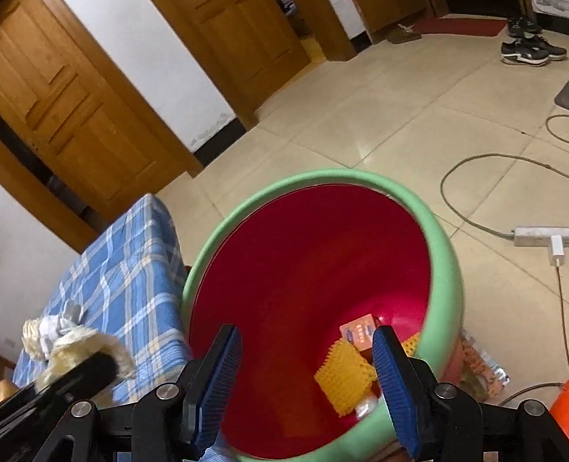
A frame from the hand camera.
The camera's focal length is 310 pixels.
### Estimate the camera's range to the spot at pixel (334, 150).
roughly 127.7 centimetres

### Estimate the camera's range to the small orange packet @ (359, 332).
roughly 37.4 centimetres

### Estimate the camera's range to the spot at pixel (336, 423).
roughly 31.0 centimetres

### Estimate the camera's range to the spot at pixel (281, 103).
roughly 194.0 centimetres

